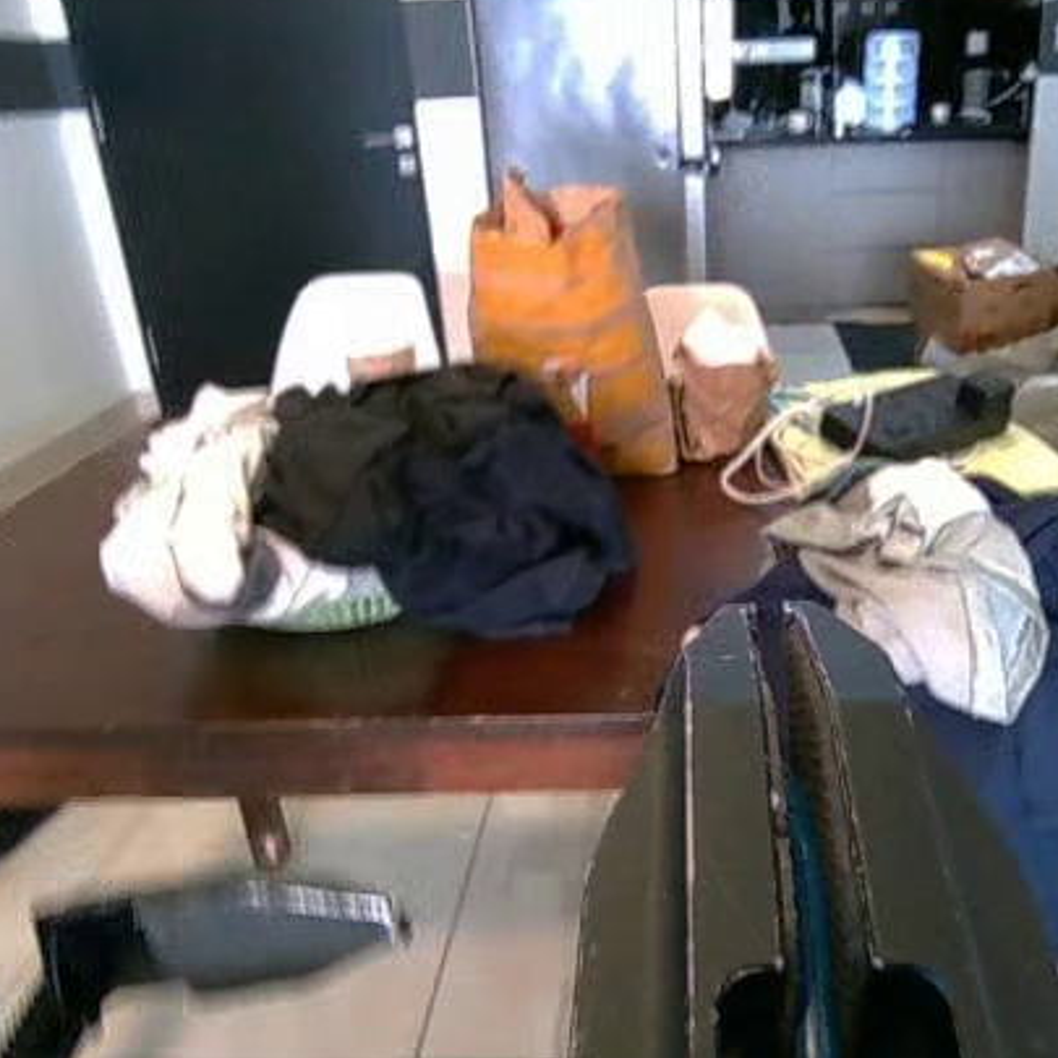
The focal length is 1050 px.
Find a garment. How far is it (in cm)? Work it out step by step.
Location: (442, 479)
Edges: (270, 459), (624, 528)
Span in pixels = sqrt((624 - 270)^2 + (528 - 459)^2) = 361 px
Actual span: about 26.9 cm
Distance from the camera = focal length * actual span / span in pixels = 1050 * 26.9 / 361 = 78.2 cm
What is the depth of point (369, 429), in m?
0.738
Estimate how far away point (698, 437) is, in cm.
105.9
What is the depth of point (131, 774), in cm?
72.2
